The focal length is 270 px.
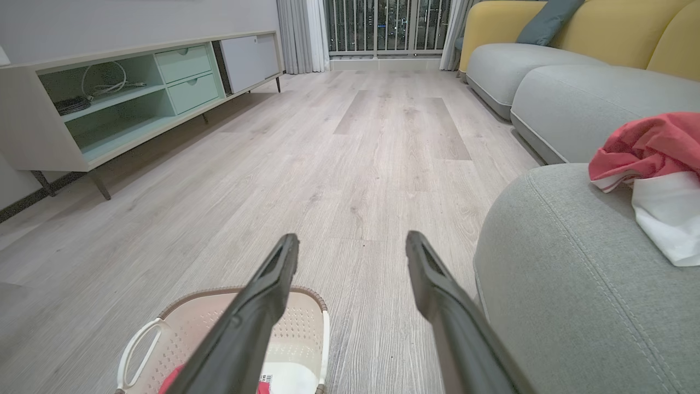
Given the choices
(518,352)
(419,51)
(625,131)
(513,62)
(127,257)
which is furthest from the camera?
(419,51)

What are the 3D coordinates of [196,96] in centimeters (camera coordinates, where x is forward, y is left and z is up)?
(157.8, 89.0, 59.3)

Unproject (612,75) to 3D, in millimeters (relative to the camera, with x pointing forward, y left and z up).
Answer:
(1002, -1007, 468)

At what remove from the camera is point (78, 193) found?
47.22 inches

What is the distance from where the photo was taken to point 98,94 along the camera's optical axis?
3.939 ft

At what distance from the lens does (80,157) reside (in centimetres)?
95.5

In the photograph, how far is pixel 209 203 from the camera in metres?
1.08

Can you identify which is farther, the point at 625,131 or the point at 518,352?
the point at 518,352

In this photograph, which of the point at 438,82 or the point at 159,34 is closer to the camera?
the point at 159,34

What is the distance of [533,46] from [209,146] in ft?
7.89

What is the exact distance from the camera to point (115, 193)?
1180 mm

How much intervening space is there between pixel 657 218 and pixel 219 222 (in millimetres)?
1048

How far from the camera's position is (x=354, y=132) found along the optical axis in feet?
5.61

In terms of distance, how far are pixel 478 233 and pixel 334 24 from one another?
4.02 meters

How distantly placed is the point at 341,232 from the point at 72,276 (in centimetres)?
80.9

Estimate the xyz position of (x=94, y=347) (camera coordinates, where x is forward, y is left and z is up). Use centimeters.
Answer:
(59.0, 57.4, -33.6)

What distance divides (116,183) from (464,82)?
3.04 meters

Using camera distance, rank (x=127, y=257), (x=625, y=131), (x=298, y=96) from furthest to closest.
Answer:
1. (x=298, y=96)
2. (x=127, y=257)
3. (x=625, y=131)

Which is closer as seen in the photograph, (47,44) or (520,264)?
(520,264)

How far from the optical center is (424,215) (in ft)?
3.10

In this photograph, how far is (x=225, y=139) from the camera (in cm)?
169.9

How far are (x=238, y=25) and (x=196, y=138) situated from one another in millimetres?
1470

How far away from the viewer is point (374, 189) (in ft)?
3.65
